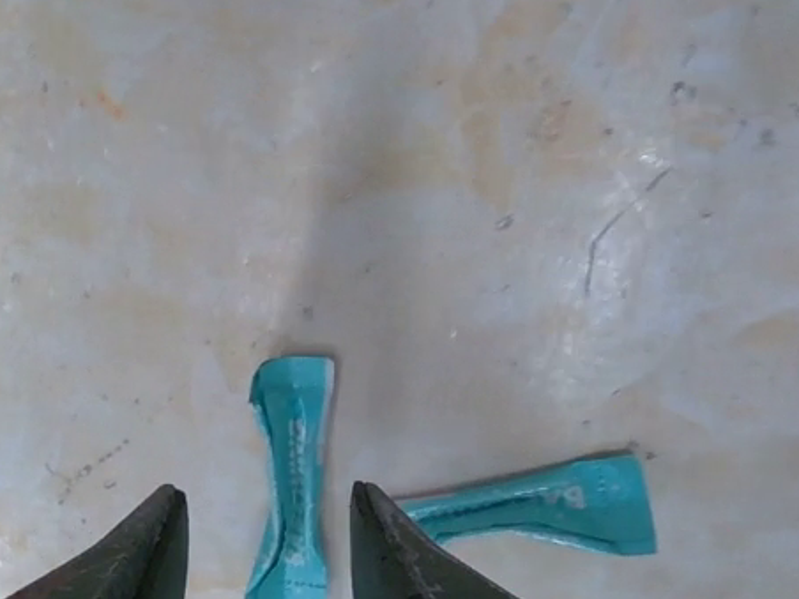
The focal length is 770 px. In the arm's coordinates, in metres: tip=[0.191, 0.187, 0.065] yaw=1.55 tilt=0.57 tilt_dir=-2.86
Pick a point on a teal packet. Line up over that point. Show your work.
Teal packet: at (296, 380)
Where the gripper would land: (307, 413)
Offset right in the picture ≈ -0.003 m
Offset up in the picture ≈ 0.008 m
Picture right, in the arm's axes = (cos(yaw), sin(yaw)) = (cos(1.55), sin(1.55)) = (0.021, 1.000)
Picture up, in the arm's axes = (-sin(yaw), cos(yaw)) = (-1.000, 0.021)
Move = offset right × picture right + offset up × picture up = -0.003 × (0.021, 1.000) + 0.008 × (-1.000, 0.021) = (-0.008, -0.003) m
Target = tip + move = (0.191, 0.187) + (-0.008, -0.003) = (0.183, 0.184) m
Length of the move = √((-0.008)² + (-0.003)²) = 0.009 m
Lined up before the move (within 0.02 m)? 0.009 < 0.02, so yes
